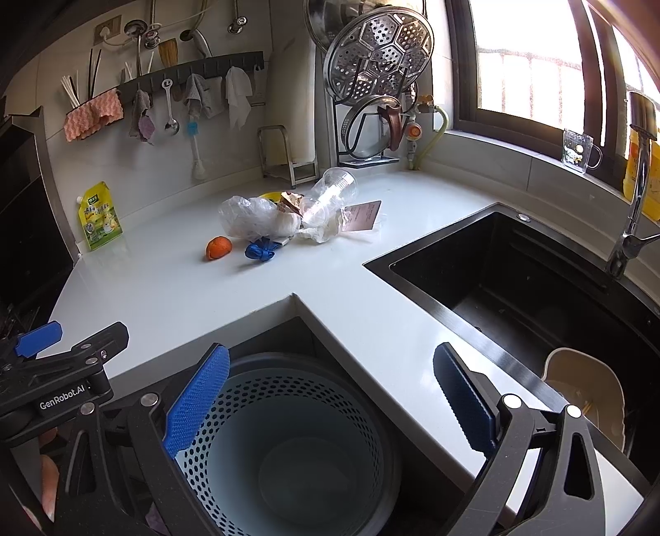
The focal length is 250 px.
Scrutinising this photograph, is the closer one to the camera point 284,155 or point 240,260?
point 240,260

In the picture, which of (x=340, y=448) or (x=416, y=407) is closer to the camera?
(x=416, y=407)

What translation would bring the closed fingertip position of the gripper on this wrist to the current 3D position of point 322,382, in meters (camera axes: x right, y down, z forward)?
(-0.012, 0.088, 0.165)

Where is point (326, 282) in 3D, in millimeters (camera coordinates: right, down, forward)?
(-6, 2, 300)

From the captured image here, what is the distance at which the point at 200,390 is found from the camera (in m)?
0.083

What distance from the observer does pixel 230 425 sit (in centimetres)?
31.7

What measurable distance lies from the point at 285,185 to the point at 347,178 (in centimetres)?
31.7

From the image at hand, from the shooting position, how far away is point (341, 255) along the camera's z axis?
0.345 m

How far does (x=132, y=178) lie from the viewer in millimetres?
516

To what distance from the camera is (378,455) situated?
22.9 centimetres

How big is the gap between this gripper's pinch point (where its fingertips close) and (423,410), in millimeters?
101

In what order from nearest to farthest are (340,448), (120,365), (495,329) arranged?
(120,365), (340,448), (495,329)

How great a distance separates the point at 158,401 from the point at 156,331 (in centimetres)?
23.7

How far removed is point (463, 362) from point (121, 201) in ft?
2.745

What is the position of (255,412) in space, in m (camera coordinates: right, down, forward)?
(-0.117, 0.203, 0.342)

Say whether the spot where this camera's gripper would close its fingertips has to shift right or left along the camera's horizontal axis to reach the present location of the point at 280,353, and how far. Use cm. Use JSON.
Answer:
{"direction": "left", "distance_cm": 6.4}

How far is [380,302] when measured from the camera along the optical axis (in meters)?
0.267

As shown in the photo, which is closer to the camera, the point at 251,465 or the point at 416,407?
the point at 416,407

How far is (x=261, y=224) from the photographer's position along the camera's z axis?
360mm

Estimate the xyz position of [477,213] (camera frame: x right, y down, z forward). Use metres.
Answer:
(0.301, -0.138, 0.446)

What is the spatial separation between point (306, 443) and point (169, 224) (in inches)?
22.99

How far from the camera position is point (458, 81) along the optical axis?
0.545 meters

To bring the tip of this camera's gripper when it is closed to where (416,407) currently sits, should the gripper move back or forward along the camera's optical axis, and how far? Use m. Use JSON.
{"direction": "forward", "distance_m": 0.040}

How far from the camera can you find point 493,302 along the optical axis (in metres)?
0.514

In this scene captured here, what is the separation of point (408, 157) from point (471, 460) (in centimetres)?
76.0

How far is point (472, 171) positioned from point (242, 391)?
0.731 m

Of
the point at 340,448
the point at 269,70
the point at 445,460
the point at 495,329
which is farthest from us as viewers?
the point at 269,70
